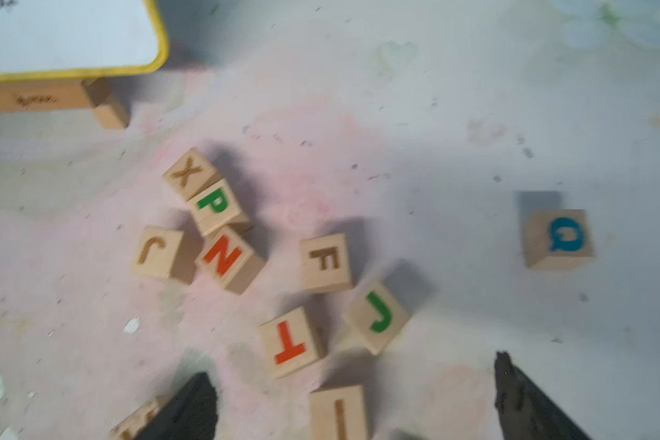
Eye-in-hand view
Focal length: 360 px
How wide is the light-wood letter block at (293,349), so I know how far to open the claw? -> 31mm.
